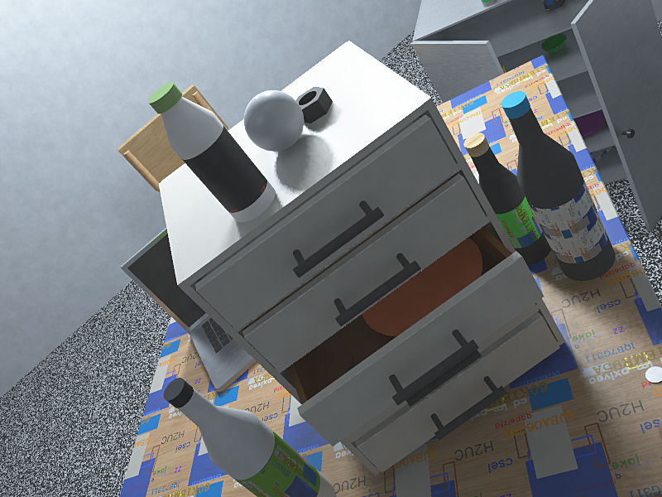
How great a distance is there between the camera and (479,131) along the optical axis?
1318mm

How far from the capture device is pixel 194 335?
4.424 ft

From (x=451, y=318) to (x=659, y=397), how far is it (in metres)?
0.280

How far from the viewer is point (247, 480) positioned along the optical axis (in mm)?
816

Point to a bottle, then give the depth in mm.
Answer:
(213, 154), 628 mm

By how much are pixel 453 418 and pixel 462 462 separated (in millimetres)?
57

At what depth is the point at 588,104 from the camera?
2.147 metres

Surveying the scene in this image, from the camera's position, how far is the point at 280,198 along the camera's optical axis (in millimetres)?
674

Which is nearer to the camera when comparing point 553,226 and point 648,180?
point 553,226

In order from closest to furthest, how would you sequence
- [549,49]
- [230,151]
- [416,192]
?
[230,151]
[416,192]
[549,49]

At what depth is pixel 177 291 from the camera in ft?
4.366

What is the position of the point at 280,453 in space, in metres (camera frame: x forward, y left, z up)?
(0.832, 0.065, -0.260)

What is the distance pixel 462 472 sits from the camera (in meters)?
0.833

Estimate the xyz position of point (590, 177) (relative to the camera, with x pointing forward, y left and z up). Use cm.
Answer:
(106.4, -42.1, 11.5)

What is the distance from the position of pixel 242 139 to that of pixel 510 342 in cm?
42.6

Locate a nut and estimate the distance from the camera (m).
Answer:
(314, 103), 0.741 m

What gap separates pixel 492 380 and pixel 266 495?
0.329m

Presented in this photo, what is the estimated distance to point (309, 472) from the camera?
87.5 centimetres
